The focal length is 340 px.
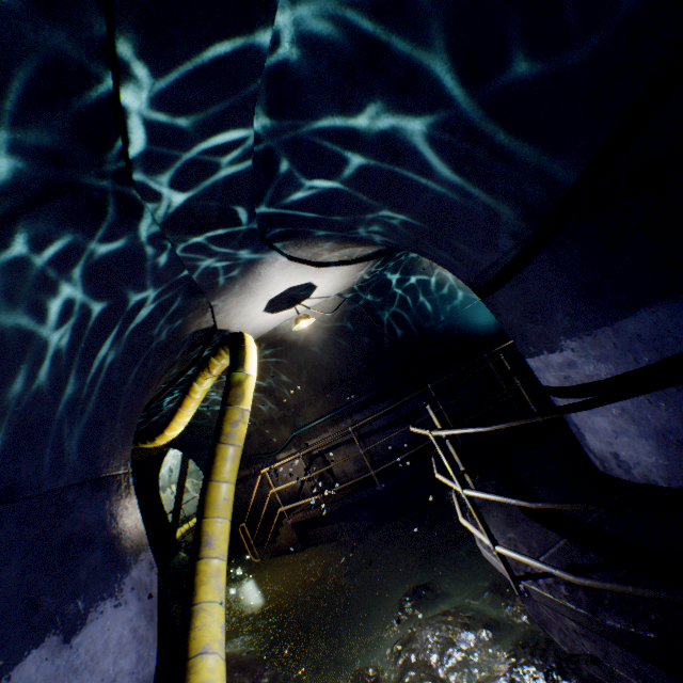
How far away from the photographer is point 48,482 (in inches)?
110

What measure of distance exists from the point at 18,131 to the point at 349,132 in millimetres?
1996

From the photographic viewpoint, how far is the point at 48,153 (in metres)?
1.90

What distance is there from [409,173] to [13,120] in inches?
98.4

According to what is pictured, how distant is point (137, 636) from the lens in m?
3.08

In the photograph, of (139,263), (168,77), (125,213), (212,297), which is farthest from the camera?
(212,297)

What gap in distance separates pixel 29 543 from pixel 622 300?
15.2 feet

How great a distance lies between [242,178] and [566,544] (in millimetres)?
3876

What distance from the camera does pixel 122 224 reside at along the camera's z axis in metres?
2.70

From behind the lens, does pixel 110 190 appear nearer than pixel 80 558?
Yes

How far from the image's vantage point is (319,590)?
612cm

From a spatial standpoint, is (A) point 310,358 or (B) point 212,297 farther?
(A) point 310,358

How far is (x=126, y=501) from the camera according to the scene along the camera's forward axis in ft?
12.7

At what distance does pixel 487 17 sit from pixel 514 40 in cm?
22

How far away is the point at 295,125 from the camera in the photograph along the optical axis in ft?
8.43

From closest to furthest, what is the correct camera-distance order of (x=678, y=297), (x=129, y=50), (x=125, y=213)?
(x=129, y=50), (x=678, y=297), (x=125, y=213)

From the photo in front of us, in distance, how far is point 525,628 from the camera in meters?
3.12

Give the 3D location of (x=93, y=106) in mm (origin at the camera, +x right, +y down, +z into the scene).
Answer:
(-1368, -1297, 1883)

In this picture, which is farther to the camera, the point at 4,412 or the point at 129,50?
the point at 4,412

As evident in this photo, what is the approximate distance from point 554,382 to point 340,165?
9.28 ft

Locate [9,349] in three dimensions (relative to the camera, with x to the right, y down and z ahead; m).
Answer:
(-2.26, 0.05, 2.32)

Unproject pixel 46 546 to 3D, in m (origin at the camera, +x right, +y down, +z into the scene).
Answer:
(-2.24, 1.56, 2.59)

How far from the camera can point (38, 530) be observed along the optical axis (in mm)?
2570
